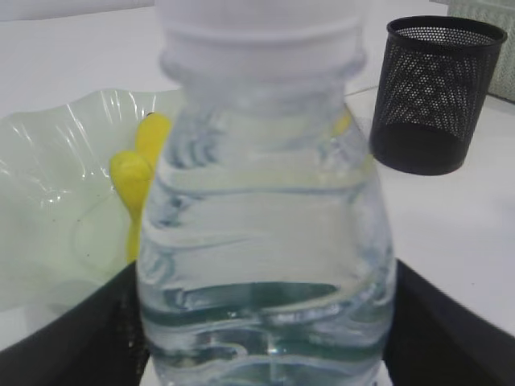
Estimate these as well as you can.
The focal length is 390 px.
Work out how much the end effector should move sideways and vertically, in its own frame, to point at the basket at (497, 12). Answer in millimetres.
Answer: right 237 millimeters and up 86 millimeters
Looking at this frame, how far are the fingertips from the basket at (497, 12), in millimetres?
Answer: 421 millimeters
